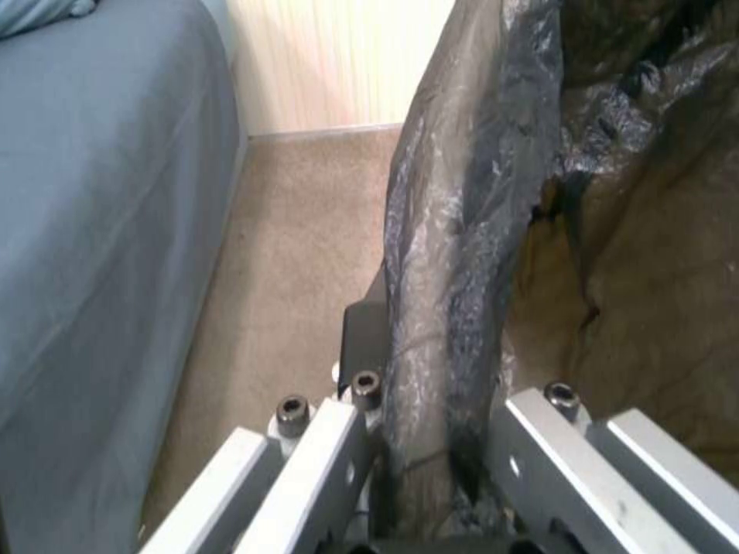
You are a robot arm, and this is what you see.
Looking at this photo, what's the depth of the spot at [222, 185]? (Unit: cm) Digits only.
59.7
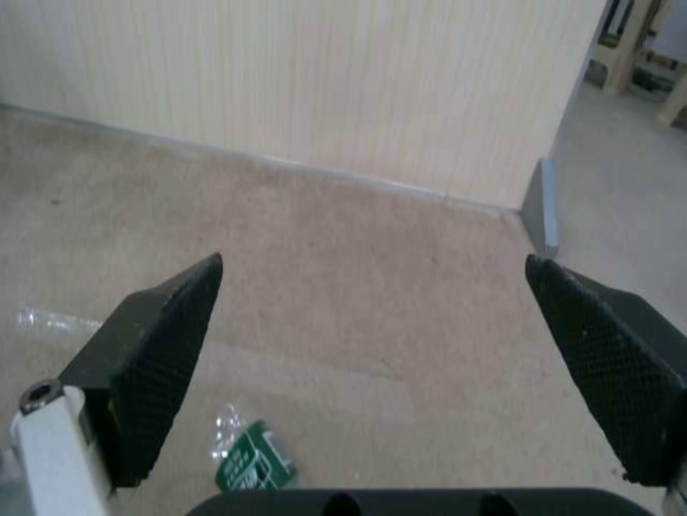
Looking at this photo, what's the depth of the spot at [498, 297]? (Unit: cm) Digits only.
61.7
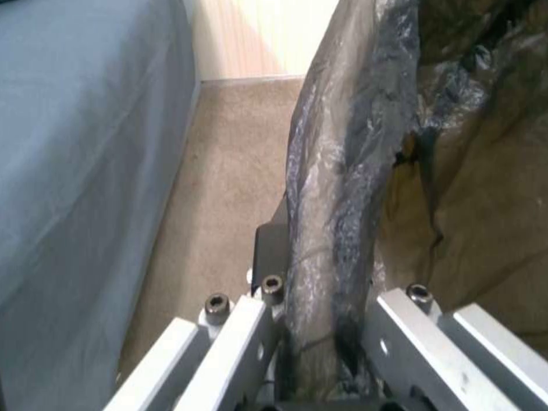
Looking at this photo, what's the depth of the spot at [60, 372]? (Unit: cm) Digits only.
26.5
